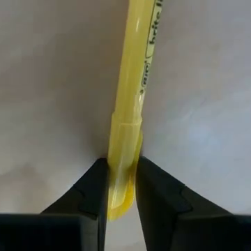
1. Can you tell if point column 163, row 176 is more than 20 cm away from the camera? (yes/no)
no
2. Can you tell if point column 17, row 199 is more than 20 cm away from the camera? (yes/no)
no
3. Can you tell if point column 33, row 50 is more than 3 cm away from the camera? (yes/no)
yes
4. Can you tell if point column 245, row 37 is more than 20 cm away from the camera? (yes/no)
no
5. Can you tell if point column 163, row 143 is more than 6 cm away from the camera? (yes/no)
yes
6. Can you tell if point column 83, row 64 is more than 20 cm away from the camera? (yes/no)
no
7. distance from camera to point column 219, row 121, in centimetres?
Looking through the camera, point column 219, row 121 is about 10.8 cm away.
